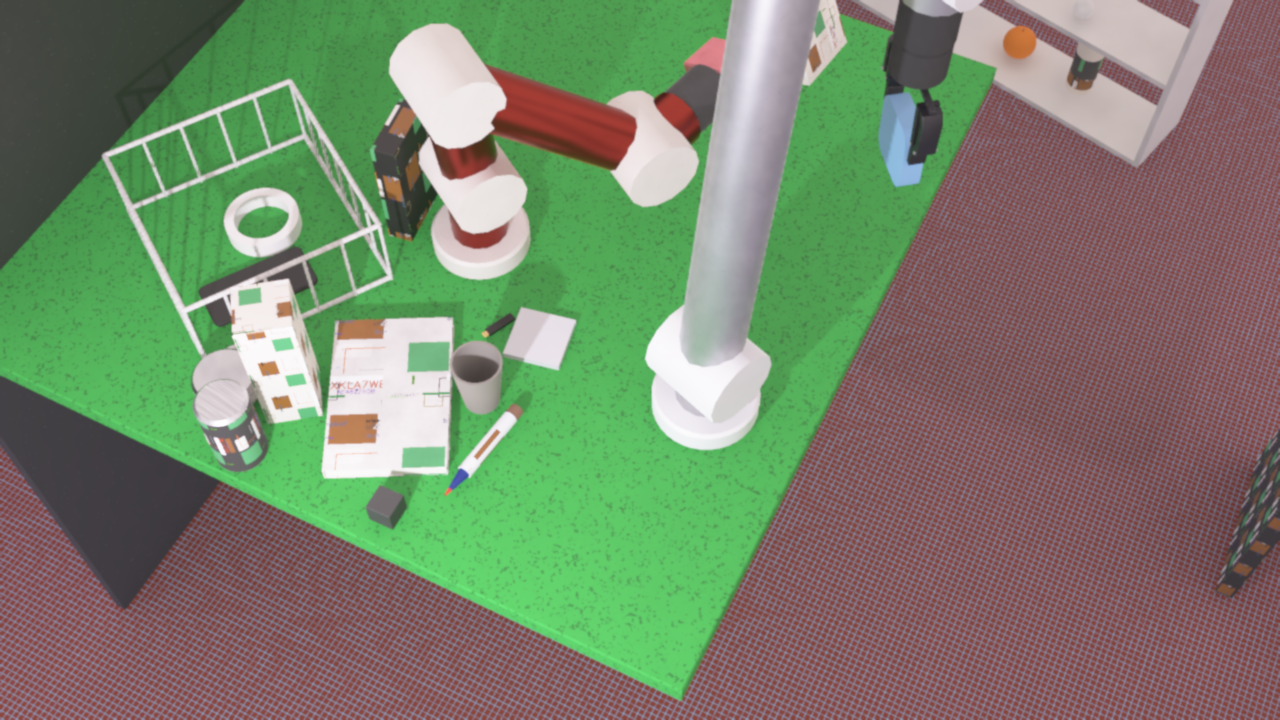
pixel 230,493 to the box at pixel 276,350 straight line: 4 ft.
the tray at pixel 898,138–the plug at pixel 498,325 distance: 2 ft.
the plug at pixel 498,325 depth estimate: 6 ft.
